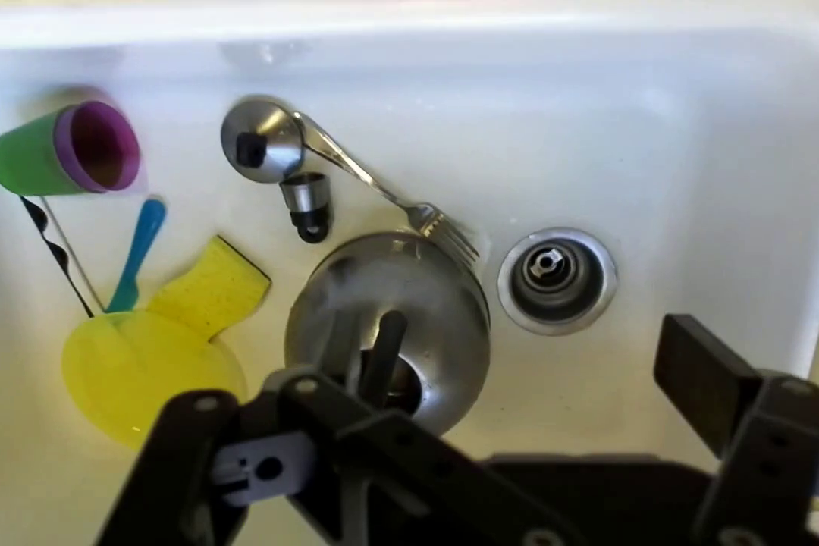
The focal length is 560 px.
Let me know the depth of the yellow sponge at <211, 298>.
~0.546 metres
How wide is the yellow sponge at <211, 298> from the gripper's point of view?
~0.067 metres
